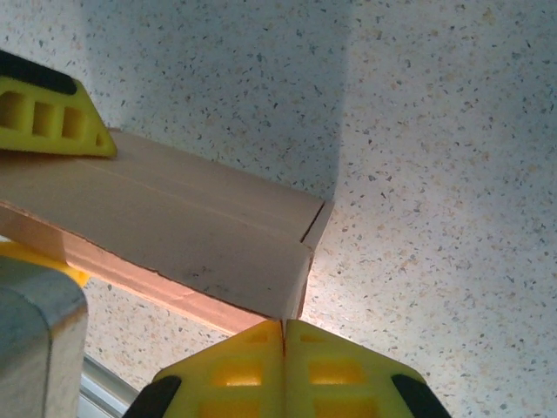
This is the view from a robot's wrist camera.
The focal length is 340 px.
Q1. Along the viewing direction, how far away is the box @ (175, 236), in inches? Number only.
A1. 4.1

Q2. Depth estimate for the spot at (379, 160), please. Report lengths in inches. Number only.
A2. 7.8

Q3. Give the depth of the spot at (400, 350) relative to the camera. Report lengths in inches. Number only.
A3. 8.4

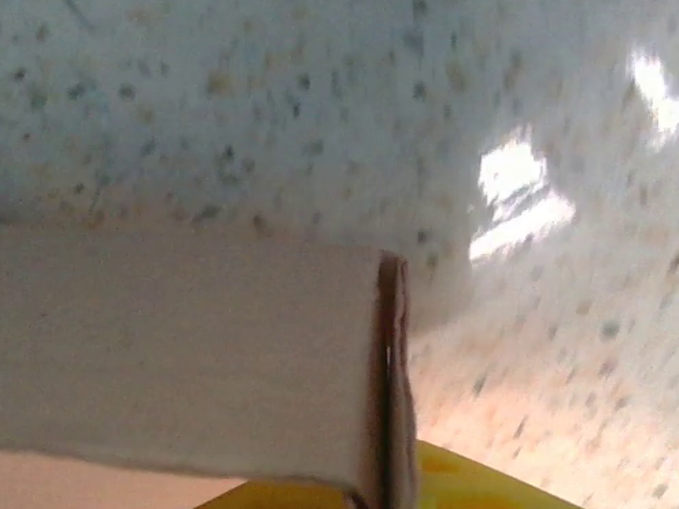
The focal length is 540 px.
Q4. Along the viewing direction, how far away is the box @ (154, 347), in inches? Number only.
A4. 2.8

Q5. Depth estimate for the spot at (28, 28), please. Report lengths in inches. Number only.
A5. 3.2

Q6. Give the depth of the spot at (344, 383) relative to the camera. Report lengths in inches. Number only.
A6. 2.6

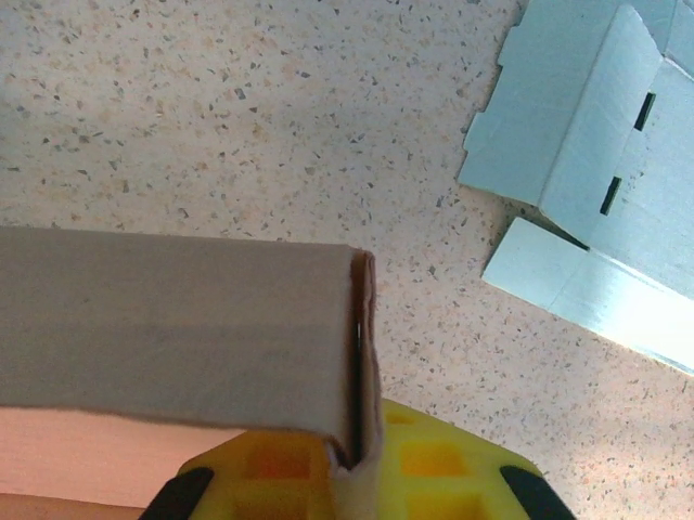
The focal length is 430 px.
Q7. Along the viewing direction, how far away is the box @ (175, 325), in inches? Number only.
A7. 2.7

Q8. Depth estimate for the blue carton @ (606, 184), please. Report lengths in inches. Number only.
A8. 8.1

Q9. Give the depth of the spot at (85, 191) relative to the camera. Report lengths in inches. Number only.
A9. 6.0

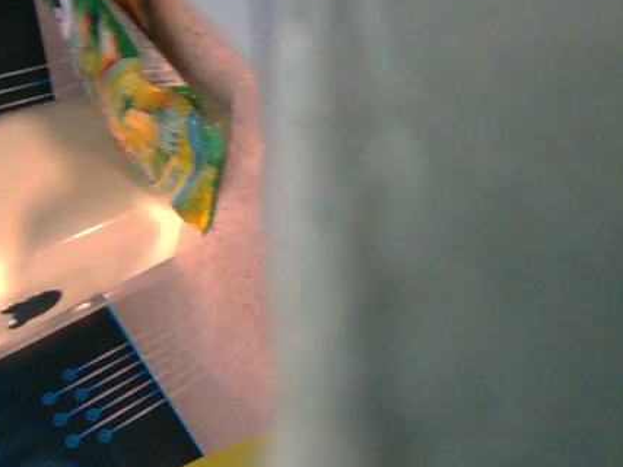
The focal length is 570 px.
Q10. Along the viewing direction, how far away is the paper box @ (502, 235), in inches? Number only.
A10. 6.5

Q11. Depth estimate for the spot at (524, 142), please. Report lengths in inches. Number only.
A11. 6.4

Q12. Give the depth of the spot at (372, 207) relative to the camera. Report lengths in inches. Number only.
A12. 7.7

